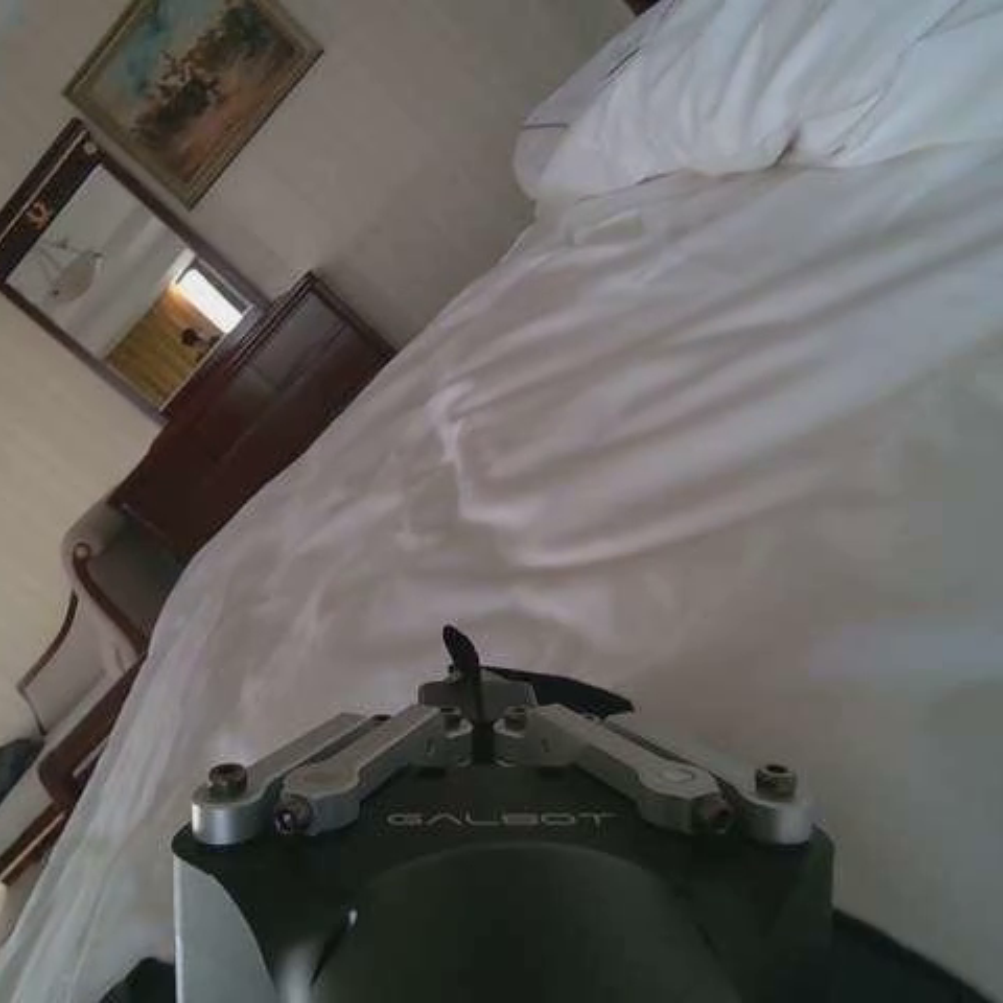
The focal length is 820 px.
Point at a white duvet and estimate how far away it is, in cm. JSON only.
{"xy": [749, 454], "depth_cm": 38.5}
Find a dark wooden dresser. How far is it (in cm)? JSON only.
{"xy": [270, 391], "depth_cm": 303.8}
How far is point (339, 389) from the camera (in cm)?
305.4
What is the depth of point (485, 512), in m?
0.595
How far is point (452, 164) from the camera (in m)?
3.275
